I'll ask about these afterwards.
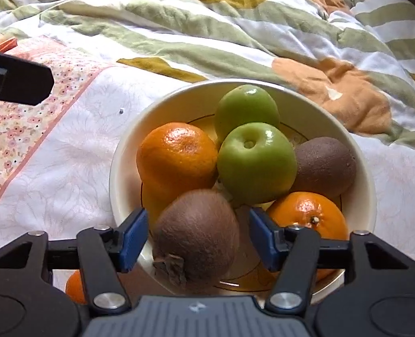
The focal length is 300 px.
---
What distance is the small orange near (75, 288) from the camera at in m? 0.159 m
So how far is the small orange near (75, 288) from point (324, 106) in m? 0.537 m
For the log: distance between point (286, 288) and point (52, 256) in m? 0.069 m
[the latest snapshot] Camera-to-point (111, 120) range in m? 0.276 m
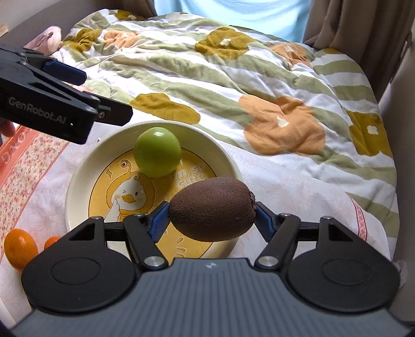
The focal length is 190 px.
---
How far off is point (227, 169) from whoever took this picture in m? 0.209 m
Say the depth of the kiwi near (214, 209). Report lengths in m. 0.115 m
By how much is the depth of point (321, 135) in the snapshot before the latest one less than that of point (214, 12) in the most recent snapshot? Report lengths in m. 0.832 m
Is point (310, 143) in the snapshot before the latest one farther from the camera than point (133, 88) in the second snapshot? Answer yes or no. no
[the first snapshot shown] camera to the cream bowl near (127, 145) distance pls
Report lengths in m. 0.219 m
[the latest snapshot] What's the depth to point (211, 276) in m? 0.051 m
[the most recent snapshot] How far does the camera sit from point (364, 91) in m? 0.589 m
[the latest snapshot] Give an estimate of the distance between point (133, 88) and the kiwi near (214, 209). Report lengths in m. 0.661 m
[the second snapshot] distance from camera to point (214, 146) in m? 0.221 m
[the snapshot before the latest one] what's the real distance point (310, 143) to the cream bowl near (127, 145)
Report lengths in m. 0.140 m
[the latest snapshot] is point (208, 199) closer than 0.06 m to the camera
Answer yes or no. no
